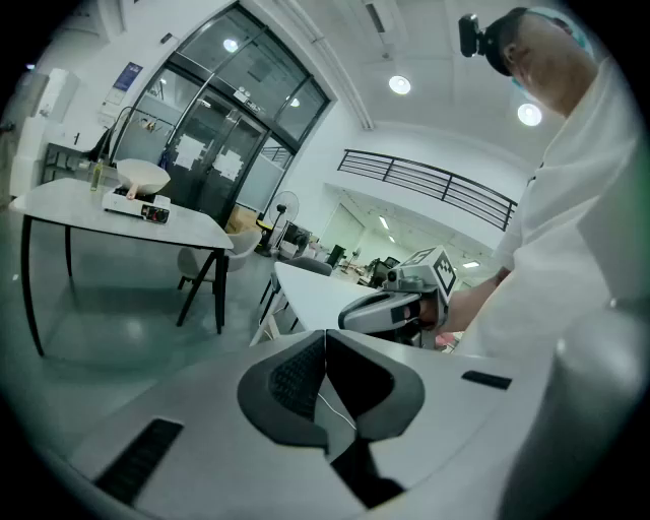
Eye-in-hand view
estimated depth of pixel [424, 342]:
7 in
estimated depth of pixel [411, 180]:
116 in
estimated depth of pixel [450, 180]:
96 in
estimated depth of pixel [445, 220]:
102 in
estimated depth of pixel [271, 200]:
136 in
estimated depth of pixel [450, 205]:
100 in
